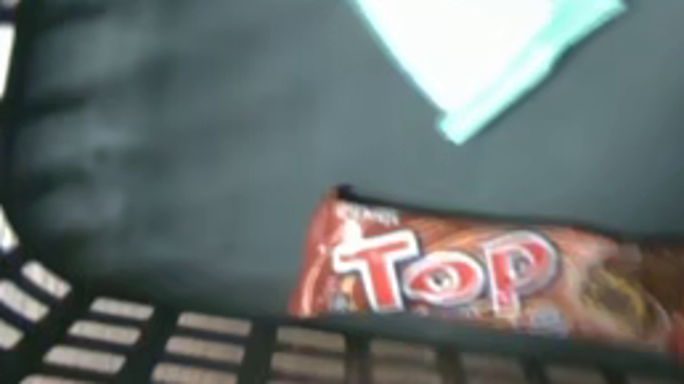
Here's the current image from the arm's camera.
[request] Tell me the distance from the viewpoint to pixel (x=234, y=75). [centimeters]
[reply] about 35.1 cm
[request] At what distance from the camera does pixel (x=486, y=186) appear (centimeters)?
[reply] about 35.6 cm
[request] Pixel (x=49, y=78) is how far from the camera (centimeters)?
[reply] about 35.1 cm
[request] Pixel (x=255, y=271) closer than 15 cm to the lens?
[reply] no
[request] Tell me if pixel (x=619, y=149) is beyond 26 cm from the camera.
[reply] yes
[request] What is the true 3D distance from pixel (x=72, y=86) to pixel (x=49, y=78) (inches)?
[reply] about 0.4 in
